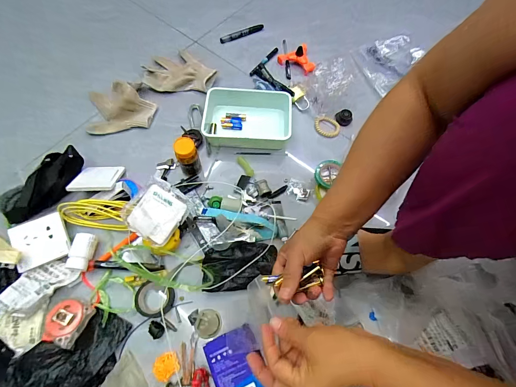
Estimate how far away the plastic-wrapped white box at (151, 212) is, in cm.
52.3
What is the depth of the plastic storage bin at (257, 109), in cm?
64.2
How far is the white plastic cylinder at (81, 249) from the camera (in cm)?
52.2
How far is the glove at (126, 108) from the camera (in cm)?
65.3
